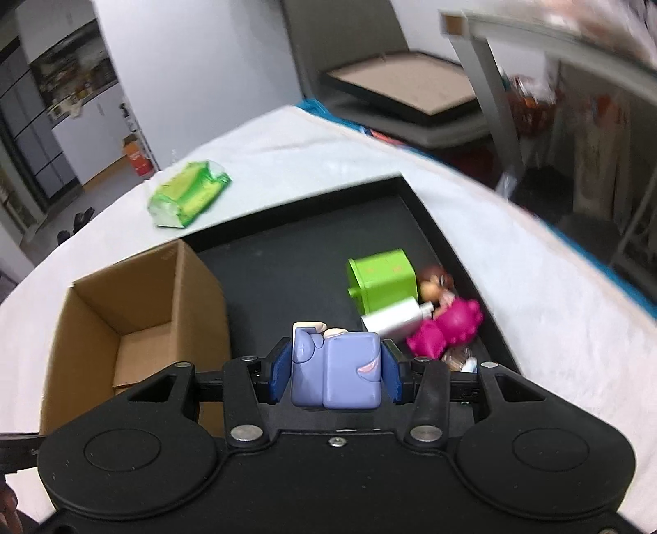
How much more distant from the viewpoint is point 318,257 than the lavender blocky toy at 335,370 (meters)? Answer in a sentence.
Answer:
The distance from the camera to point 318,257 minus the distance to the lavender blocky toy at 335,370 comes out to 0.217 m.
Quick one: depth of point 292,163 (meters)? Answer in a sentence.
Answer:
From the lens, point 292,163 is about 0.499 m away.
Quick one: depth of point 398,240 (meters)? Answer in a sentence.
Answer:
Point 398,240 sits 0.330 m from the camera.
